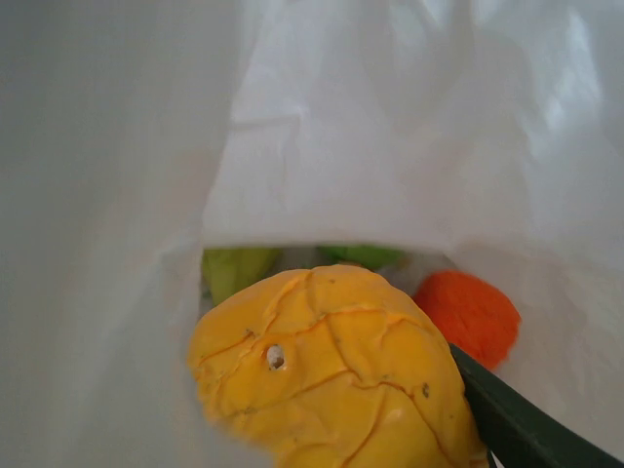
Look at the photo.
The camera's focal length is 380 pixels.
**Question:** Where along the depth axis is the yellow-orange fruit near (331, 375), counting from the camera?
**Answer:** Approximately 79 millimetres.

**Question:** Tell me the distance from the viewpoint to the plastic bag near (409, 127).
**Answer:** Roughly 309 millimetres.

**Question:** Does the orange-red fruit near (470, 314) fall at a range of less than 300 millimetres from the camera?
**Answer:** Yes

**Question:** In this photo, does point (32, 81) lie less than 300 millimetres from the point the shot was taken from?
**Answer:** No

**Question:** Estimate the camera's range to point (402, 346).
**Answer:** Around 83 millimetres.

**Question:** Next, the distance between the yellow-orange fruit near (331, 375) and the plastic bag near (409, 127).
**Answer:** Somewhere around 269 millimetres.

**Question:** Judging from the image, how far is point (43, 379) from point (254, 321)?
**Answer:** ~224 millimetres

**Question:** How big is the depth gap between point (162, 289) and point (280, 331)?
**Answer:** Depth difference is 172 millimetres.

